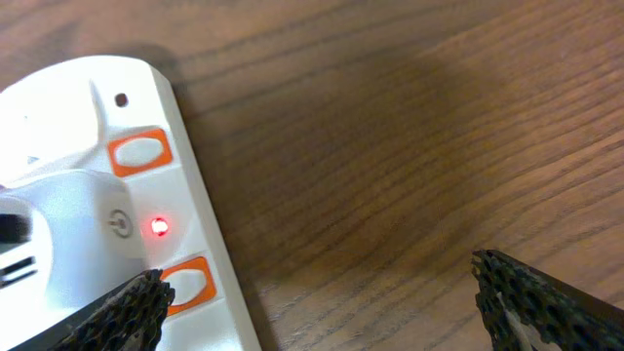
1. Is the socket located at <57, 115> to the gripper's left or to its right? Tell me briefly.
Left, judging by the image.
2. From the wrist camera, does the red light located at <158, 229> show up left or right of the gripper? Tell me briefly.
Left, judging by the image.
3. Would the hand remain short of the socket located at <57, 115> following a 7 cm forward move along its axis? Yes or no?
No
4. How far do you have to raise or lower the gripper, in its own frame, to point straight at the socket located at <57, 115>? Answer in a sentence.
Go 4.1 cm up.
